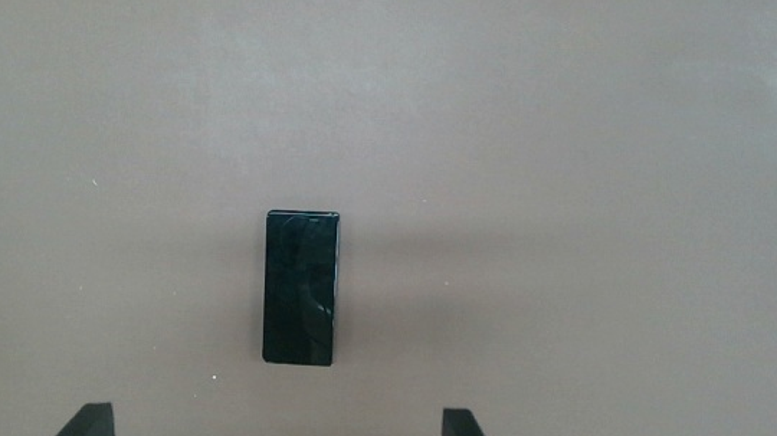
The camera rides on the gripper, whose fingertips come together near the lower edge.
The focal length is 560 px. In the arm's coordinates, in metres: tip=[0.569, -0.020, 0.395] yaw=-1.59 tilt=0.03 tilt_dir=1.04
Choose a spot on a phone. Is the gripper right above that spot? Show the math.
Phone: at (302, 238)
Going straight down, the gripper lands at: (315, 238)
Error right in the image ≈ -0.013 m
Error up in the image ≈ 0.001 m
Image right, in the arm's axes = (cos(yaw), sin(yaw)) = (cos(-1.59), sin(-1.59)) = (-0.019, -1.000)
Image up, in the arm's axes = (-sin(yaw), cos(yaw)) = (1.000, -0.019)
Move = error right × image right + error up × image up = -0.013 × (-0.019, -1.000) + 0.001 × (1.000, -0.019) = (0.001, 0.013) m
Target = tip + move = (0.569, -0.020) + (0.001, 0.013) = (0.570, -0.007) m
Distance to move = √(0.001² + 0.013²) = 0.013 m
Lined up (within 0.02 m)? 0.013 < 0.02, so yes
